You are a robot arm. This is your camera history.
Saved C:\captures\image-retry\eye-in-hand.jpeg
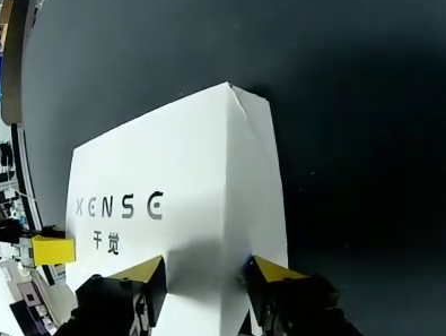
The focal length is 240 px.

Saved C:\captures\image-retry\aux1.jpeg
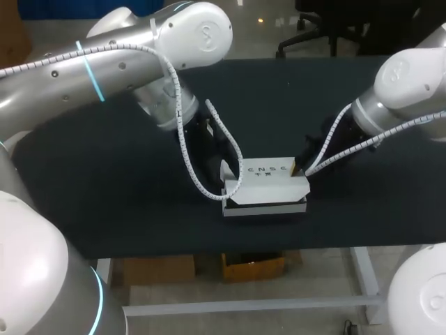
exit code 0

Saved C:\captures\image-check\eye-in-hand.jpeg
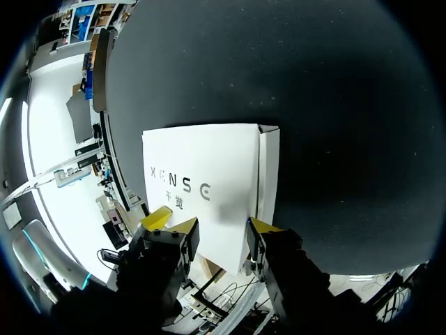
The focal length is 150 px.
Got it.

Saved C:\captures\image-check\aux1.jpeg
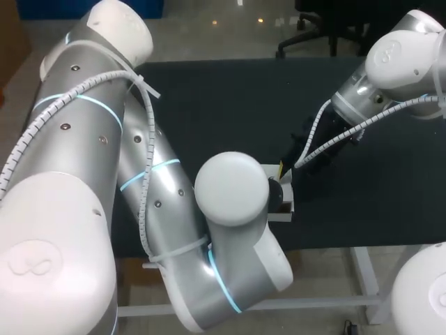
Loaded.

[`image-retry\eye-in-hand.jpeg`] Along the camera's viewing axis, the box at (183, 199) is 11.8 cm out.
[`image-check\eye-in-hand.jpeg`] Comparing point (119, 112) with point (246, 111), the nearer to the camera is point (246, 111).
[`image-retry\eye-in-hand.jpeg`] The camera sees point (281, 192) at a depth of 13.5 cm.
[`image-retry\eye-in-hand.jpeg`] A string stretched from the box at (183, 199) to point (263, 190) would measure 4.2 cm.
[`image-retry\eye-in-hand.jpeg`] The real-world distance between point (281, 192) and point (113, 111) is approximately 19.2 cm.
